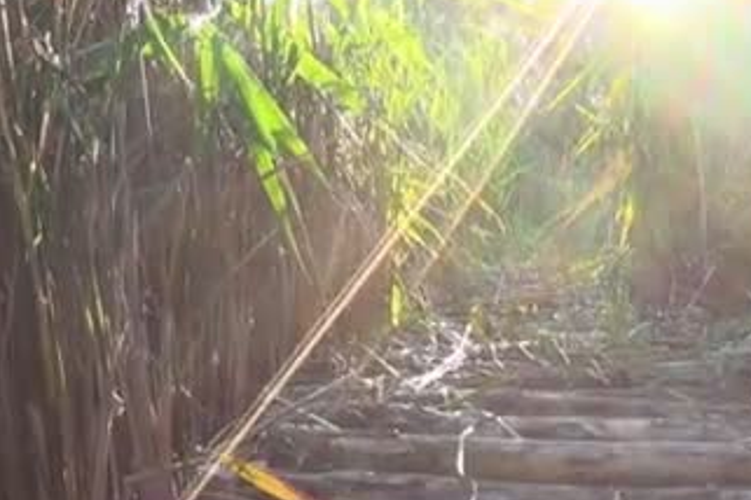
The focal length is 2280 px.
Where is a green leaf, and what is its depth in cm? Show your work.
Pixel: (260, 106)
Edge pixels: (218, 40), (300, 157)
Span in the image = √((300 - 218)² + (157 - 40)²) = 143 px
Physical span ≈ 17.6 cm
Depth = focal length × physical span / span in the image = 2280 × 17.6 / 143 = 280.6 cm
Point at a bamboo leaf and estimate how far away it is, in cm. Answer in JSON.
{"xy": [270, 484], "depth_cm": 289.0}
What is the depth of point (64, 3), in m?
2.59
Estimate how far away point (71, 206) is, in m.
2.54
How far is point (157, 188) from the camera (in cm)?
282.9
